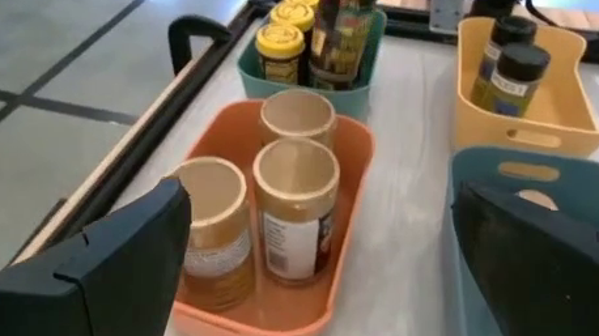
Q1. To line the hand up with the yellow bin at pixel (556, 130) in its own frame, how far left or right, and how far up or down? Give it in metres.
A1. Right 0.230 meters and down 0.074 meters.

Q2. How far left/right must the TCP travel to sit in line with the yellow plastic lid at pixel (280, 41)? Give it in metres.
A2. Left 0.013 meters.

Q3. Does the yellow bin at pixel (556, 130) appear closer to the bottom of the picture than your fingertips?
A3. No.

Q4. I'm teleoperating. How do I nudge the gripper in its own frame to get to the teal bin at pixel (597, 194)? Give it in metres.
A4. Right 0.244 meters, down 0.113 meters and forward 0.205 meters.

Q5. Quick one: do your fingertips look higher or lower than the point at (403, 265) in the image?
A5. Higher.

